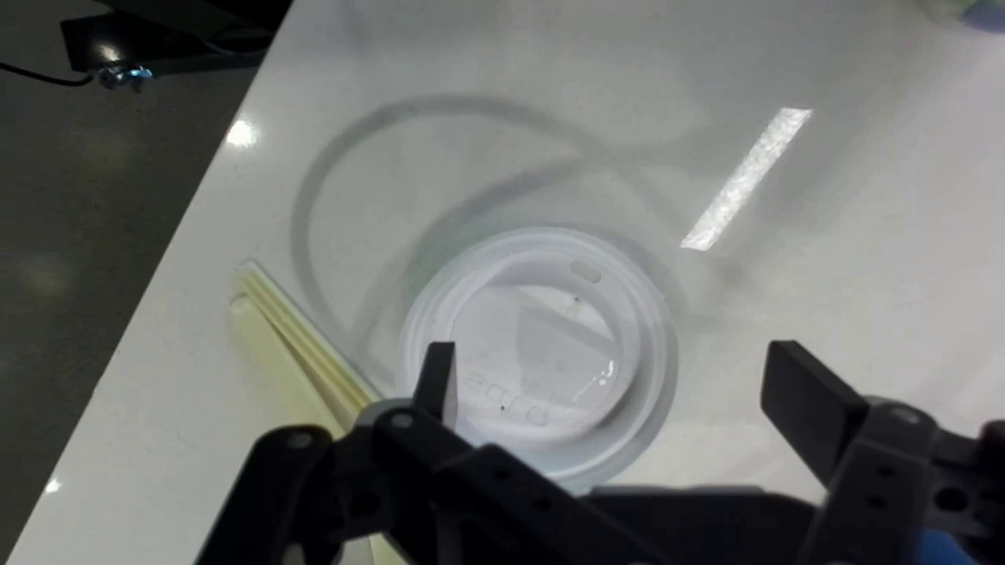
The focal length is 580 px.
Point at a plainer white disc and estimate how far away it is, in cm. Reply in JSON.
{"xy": [546, 304], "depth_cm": 20.2}
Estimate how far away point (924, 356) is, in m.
0.202
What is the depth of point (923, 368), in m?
0.203
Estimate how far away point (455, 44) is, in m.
0.184
